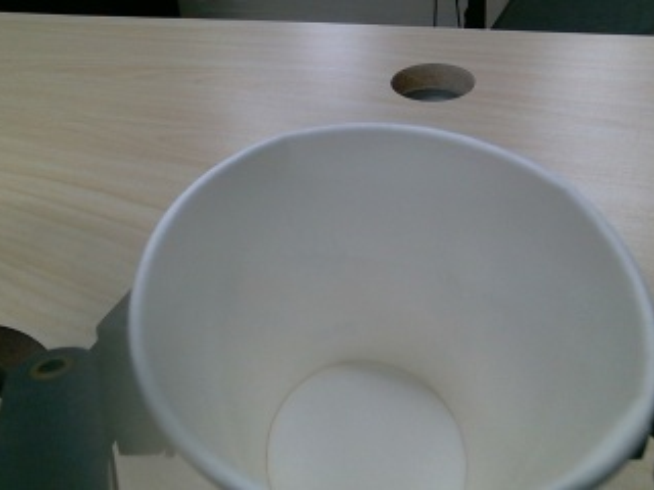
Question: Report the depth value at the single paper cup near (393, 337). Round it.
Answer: About 11 cm from the camera.

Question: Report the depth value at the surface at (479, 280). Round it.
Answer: About 9 cm from the camera.

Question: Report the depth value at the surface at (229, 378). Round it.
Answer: About 9 cm from the camera.

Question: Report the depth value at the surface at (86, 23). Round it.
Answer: About 42 cm from the camera.

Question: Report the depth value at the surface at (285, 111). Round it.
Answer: About 26 cm from the camera.

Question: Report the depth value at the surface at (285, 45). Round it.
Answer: About 33 cm from the camera.

